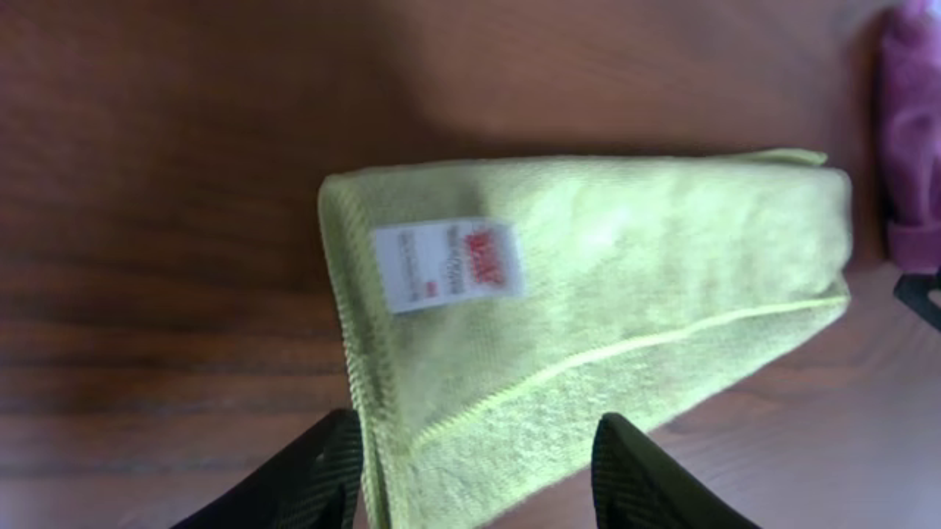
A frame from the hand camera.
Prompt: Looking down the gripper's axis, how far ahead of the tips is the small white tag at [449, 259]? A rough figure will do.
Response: 0.04 meters.

